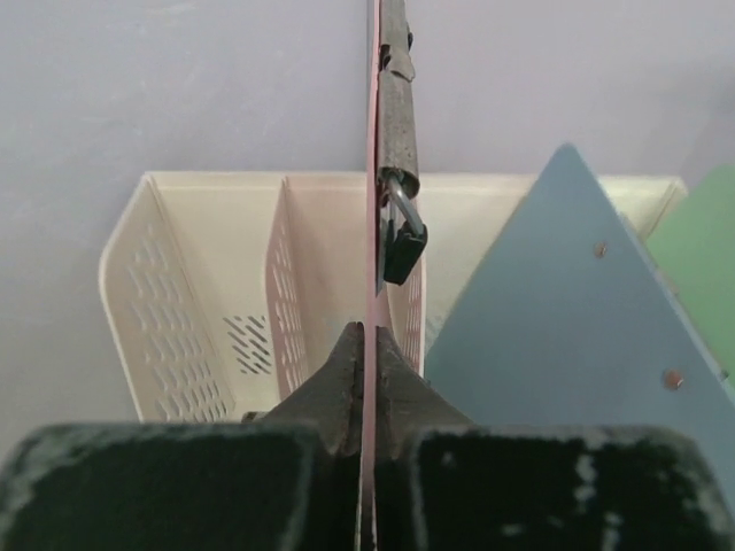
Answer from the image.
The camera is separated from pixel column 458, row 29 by 588 millimetres.
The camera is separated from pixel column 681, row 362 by 179 millimetres.
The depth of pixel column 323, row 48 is 518 millimetres.
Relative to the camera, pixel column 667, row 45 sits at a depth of 512 millimetres.
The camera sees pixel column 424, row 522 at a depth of 31 millimetres.
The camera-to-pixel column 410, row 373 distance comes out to 103 millimetres.
